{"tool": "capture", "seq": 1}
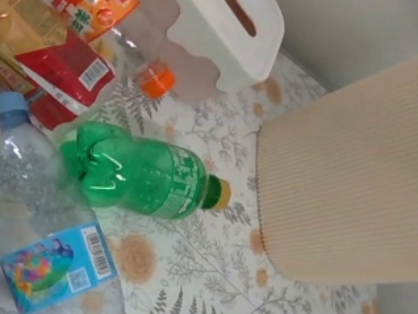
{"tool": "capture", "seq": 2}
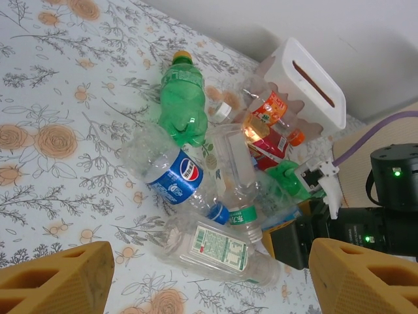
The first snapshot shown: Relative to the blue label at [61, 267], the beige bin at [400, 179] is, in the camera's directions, 0.256 m to the right, 0.044 m up and 0.171 m forward.
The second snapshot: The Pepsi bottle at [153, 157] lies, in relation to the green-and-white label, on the left side of it in the image.
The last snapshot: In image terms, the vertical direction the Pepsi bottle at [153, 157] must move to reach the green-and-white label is down.
